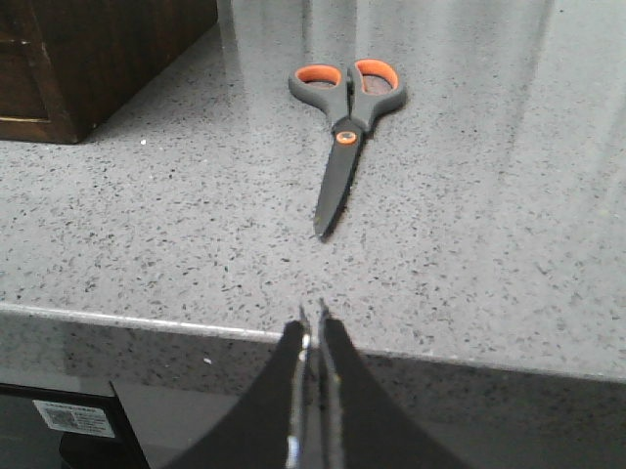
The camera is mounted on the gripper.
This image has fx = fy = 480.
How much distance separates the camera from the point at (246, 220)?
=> around 22.3 cm
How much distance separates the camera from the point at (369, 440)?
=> around 6.8 cm
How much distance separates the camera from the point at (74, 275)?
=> around 19.5 cm
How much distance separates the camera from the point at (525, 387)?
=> around 16.3 cm
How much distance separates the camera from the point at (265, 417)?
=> around 7.5 cm
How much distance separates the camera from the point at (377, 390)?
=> around 8.3 cm
